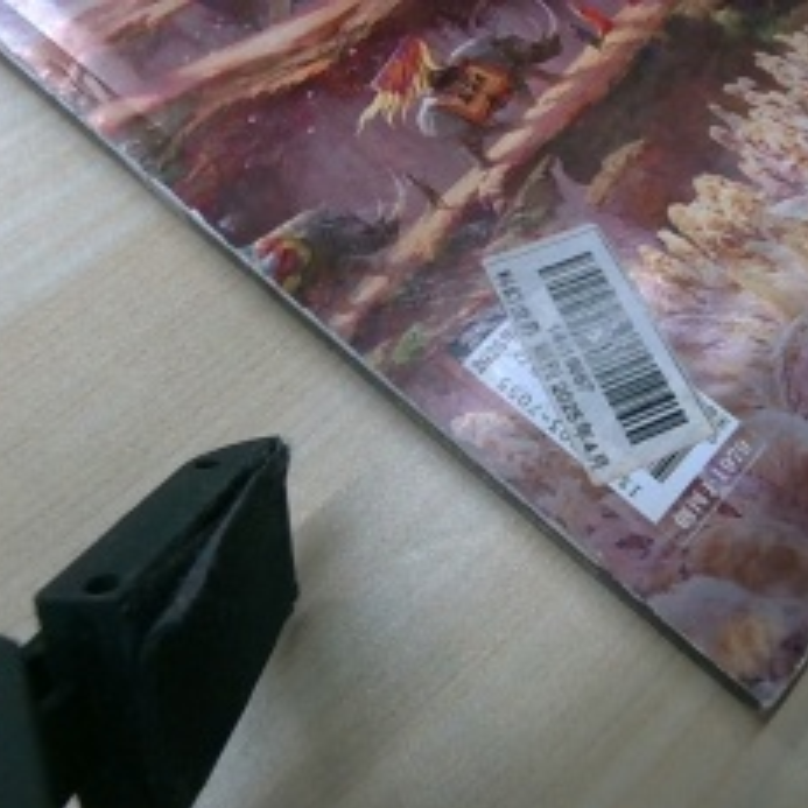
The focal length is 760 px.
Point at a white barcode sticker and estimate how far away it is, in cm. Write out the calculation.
Position in the image: (606, 369)
Endpoints: (539, 377), (649, 322)
Apparent span = √((649 - 539)² + (377 - 322)²) = 123 px
True span ≈ 1.9 cm
Distance = focal length × true span / apparent span = 760 × 1.9 / 123 = 11.7 cm
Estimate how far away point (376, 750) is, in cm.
9.6
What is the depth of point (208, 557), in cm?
7.0
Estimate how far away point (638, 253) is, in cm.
11.9
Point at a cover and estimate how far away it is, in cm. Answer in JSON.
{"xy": [774, 201], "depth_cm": 12.5}
